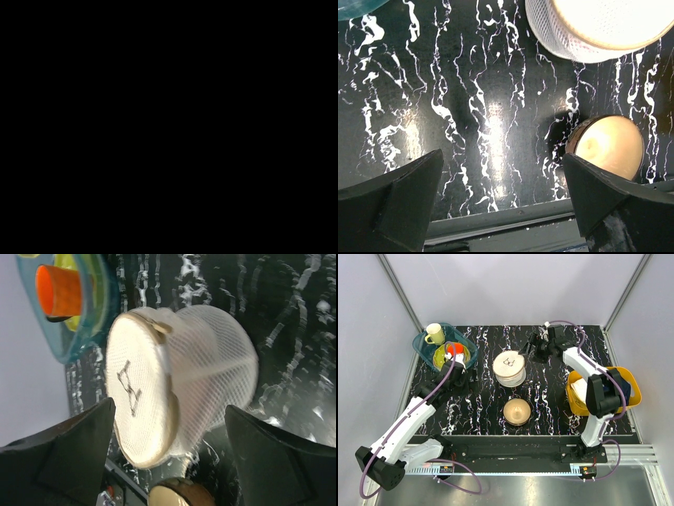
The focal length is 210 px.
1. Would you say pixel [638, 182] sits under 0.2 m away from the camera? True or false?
False.
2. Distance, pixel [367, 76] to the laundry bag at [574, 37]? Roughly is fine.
Roughly 0.27 m in a straight line.
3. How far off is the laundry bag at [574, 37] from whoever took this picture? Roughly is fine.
Approximately 0.23 m.
